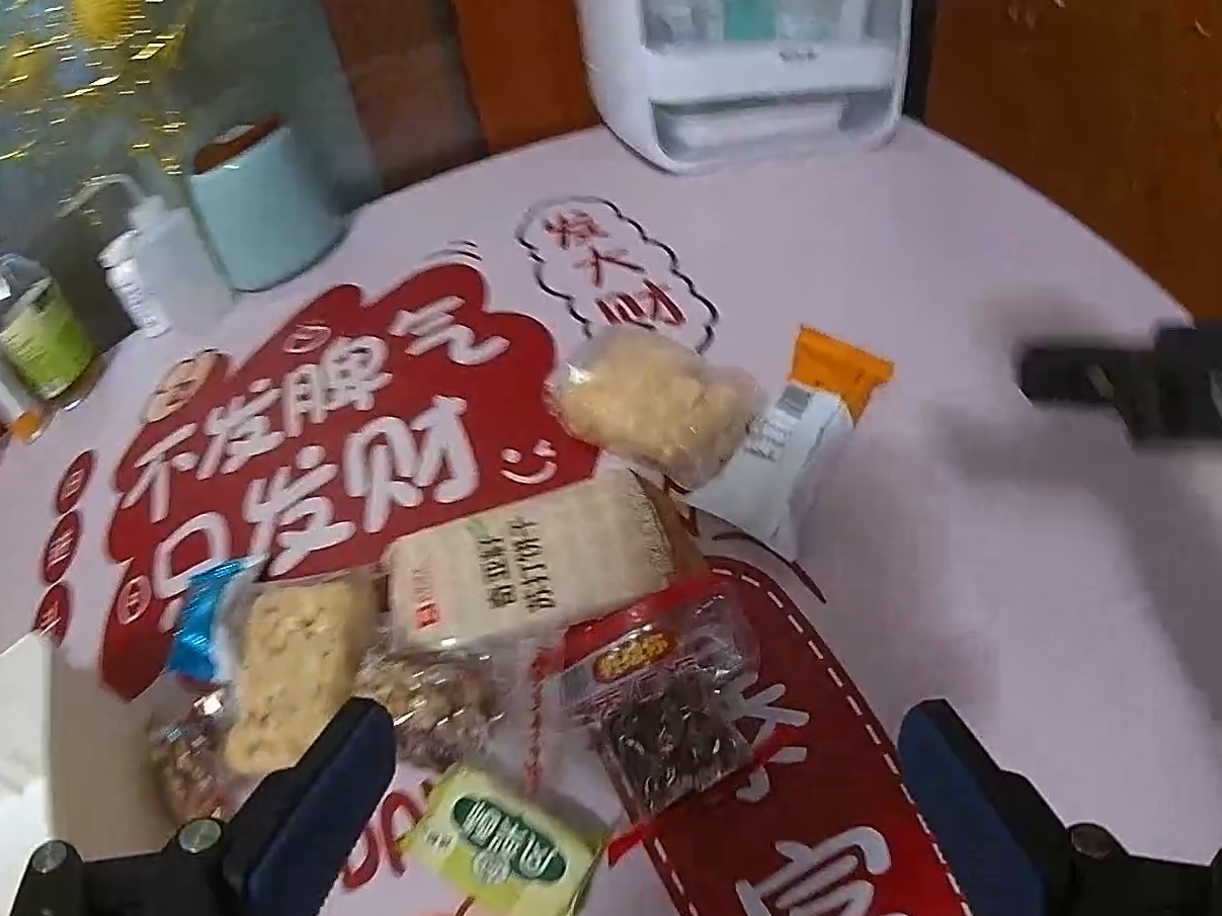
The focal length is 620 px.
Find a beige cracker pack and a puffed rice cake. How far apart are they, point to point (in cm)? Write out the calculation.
Beige cracker pack: at (534, 581), depth ≈ 24.5 cm
Puffed rice cake: at (654, 397), depth ≈ 26.6 cm
Offset in the image plane ≈ 9.2 cm
Depth offset = 26.6 − 24.5 = 2.1 cm
Total distance = √(offset in the image plane² + depth offset²) = √(9.2² + 2.1²) = 9.4 cm
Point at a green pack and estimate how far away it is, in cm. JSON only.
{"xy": [508, 849], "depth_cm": 18.5}
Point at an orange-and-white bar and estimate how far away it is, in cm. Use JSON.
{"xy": [797, 433], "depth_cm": 26.5}
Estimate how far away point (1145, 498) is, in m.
0.252
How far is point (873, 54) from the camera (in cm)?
36.9
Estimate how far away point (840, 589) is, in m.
0.246
